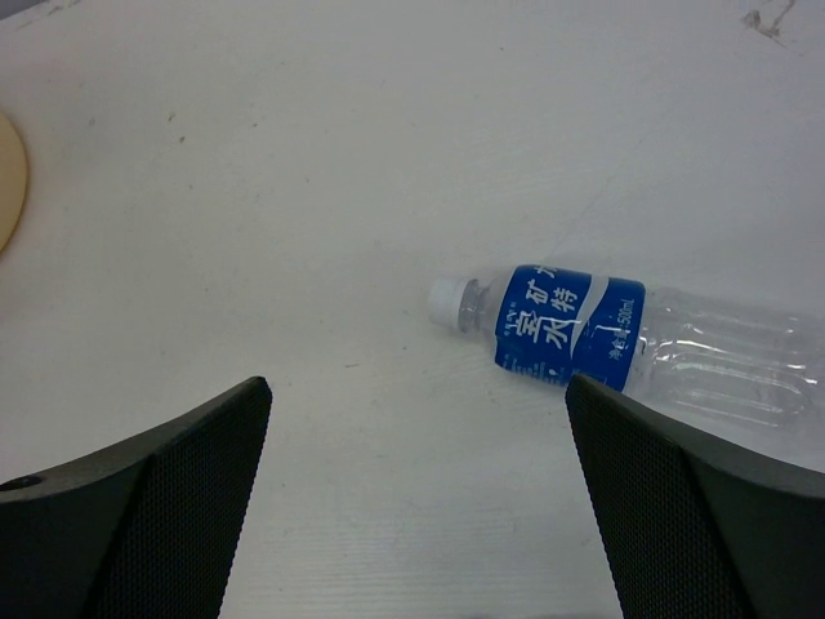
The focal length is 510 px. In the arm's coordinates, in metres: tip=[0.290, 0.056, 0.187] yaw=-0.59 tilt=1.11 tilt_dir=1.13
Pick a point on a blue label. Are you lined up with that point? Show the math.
Blue label: pixel (565, 323)
Going straight down, the gripper lands at: (504, 404)
Gap right in the image ≈ 0.041 m
Gap up in the image ≈ 0.038 m
Image right, in the arm's axes = (cos(yaw), sin(yaw)) = (cos(-0.59), sin(-0.59)) = (0.831, -0.556)
Image up, in the arm's axes = (-sin(yaw), cos(yaw)) = (0.556, 0.831)
Move = gap right × image right + gap up × image up = 0.041 × (0.831, -0.556) + 0.038 × (0.556, 0.831) = (0.055, 0.009) m
New position = tip + move = (0.290, 0.056) + (0.055, 0.009) = (0.345, 0.065) m
Distance to move = √(0.055² + 0.009²) = 0.056 m
Lined up (within 0.02 m)? 0.056 ≥ 0.02, so no
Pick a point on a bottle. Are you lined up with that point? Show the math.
Bottle: pixel (686, 353)
Going straight down, the gripper lands at: (504, 404)
Gap right in the image ≈ 0.106 m
Gap up in the image ≈ 0.028 m
Image right, in the arm's axes = (cos(yaw), sin(yaw)) = (cos(-0.59), sin(-0.59)) = (0.831, -0.556)
Image up, in the arm's axes = (-sin(yaw), cos(yaw)) = (0.556, 0.831)
Move = gap right × image right + gap up × image up = 0.106 × (0.831, -0.556) + 0.028 × (0.556, 0.831) = (0.104, -0.036) m
New position = tip + move = (0.290, 0.056) + (0.104, -0.036) = (0.394, 0.020) m
Distance to move = √(0.104² + (-0.036)²) = 0.110 m
Lined up (within 0.02 m)? 0.110 ≥ 0.02, so no
